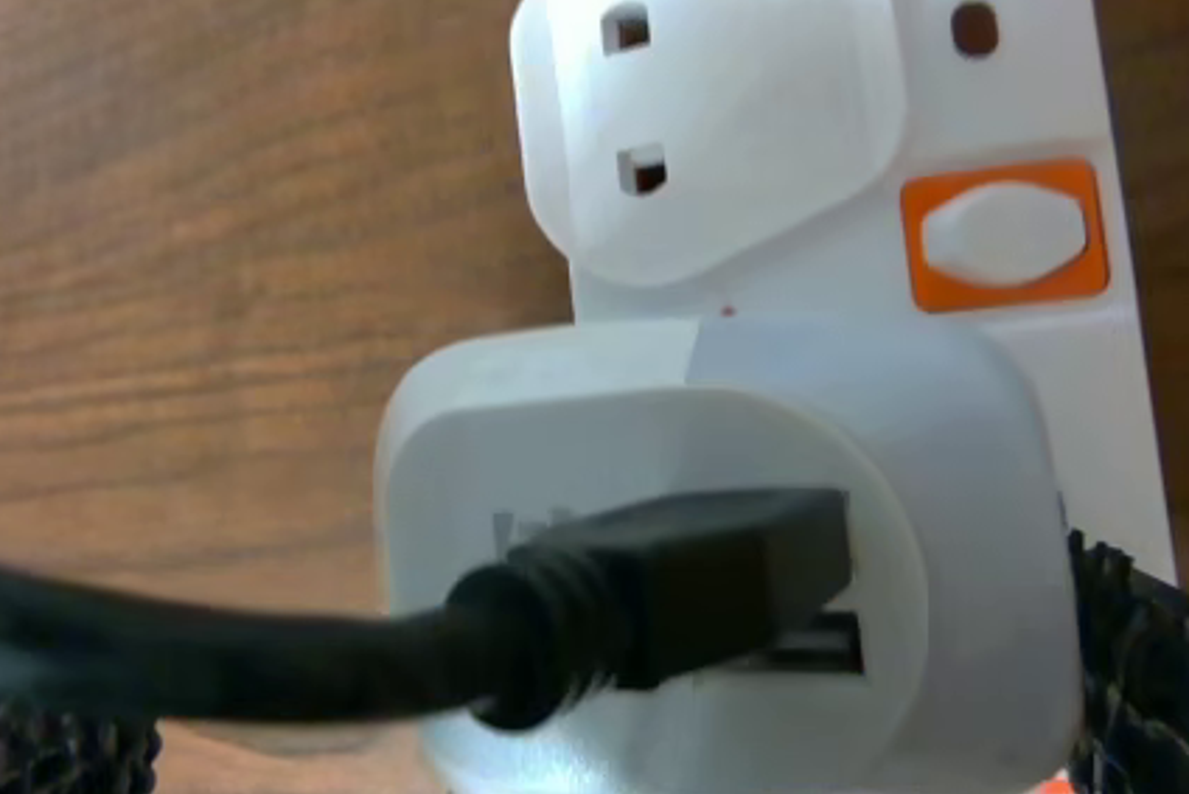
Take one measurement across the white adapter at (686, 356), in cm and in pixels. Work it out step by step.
True size ≈ 8.2 cm
Endpoints: (397, 397), (1133, 295)
Apparent size = √((1133 − 397)² + (397 − 295)²) = 743 px
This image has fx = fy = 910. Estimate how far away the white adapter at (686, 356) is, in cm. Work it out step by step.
Depth = focal length × true size / apparent size = 910 × 8.2 / 743 = 10.0 cm
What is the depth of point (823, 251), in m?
0.105
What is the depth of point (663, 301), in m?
0.113
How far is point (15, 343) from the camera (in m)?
0.206
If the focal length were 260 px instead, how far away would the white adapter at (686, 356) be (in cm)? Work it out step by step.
Depth = focal length × true size / apparent size = 260 × 8.2 / 743 = 2.9 cm
